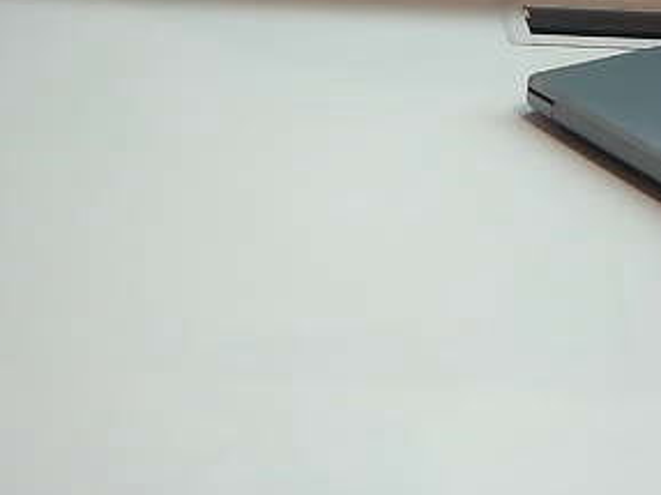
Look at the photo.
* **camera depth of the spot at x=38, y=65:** 60cm
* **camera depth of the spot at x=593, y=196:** 48cm
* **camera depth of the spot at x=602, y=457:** 34cm
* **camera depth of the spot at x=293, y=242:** 44cm
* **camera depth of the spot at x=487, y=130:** 54cm
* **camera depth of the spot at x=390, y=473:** 33cm
